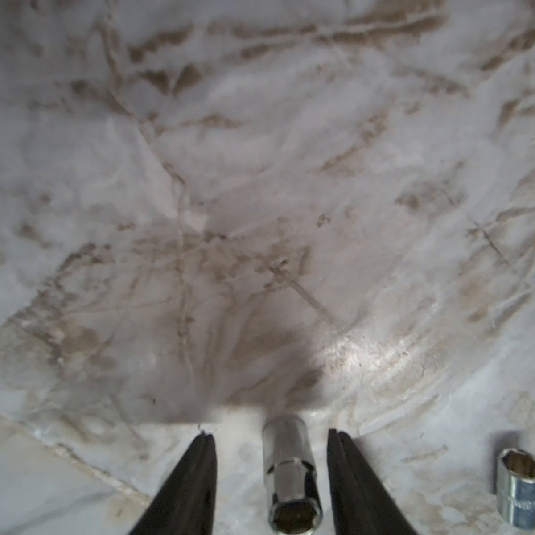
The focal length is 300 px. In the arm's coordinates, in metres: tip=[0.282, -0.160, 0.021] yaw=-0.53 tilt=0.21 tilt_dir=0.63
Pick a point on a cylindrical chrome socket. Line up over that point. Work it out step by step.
Cylindrical chrome socket: pixel (290, 473)
Spot straight below the gripper: (274, 448)
Gap right in the image ≈ 0.004 m
Gap up in the image ≈ -0.001 m
Image right, in the arm's axes = (cos(yaw), sin(yaw)) = (cos(-0.53), sin(-0.53)) = (0.863, -0.506)
Image up, in the arm's axes = (-sin(yaw), cos(yaw)) = (0.506, 0.863)
Move = gap right × image right + gap up × image up = 0.004 × (0.863, -0.506) + (-0.001) × (0.506, 0.863) = (0.003, -0.003) m
New position = tip + move = (0.282, -0.160) + (0.003, -0.003) = (0.285, -0.163) m
Length of the move = √(0.003² + (-0.003)²) = 0.004 m
Lined up already (within 0.02 m)? 0.004 < 0.02, so yes
